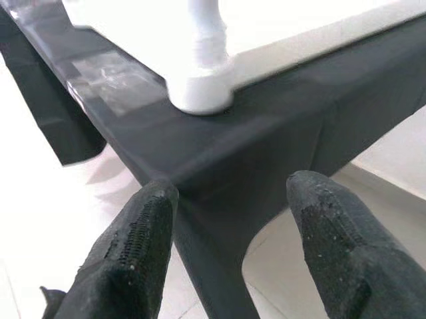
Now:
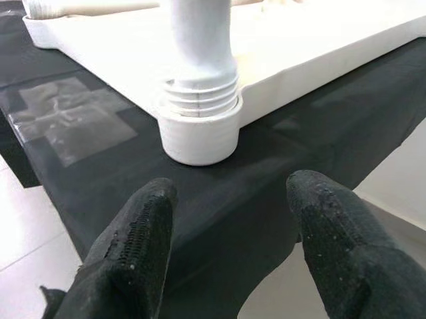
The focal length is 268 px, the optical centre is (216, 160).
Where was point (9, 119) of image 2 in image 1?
[67, 84]
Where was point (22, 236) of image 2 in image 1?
[61, 206]
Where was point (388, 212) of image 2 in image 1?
[411, 192]
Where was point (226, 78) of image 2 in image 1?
moved
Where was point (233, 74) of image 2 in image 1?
moved
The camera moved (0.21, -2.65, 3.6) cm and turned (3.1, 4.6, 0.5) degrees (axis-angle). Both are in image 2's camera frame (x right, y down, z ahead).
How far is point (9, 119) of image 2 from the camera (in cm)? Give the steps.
Same point in image 1: (67, 84)
Lens distortion: too large to triangulate
Depth ~ 21.9 cm
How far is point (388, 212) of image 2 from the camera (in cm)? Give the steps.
Same point in image 1: (411, 192)
Lens distortion: small
With the camera's turn undone = (411, 192) rotated by (-3.1, -4.6, -0.5) degrees = (381, 203)
Shift in y = 203 - 212 = -9 px, too small to triangulate
Depth ~ 90.3 cm
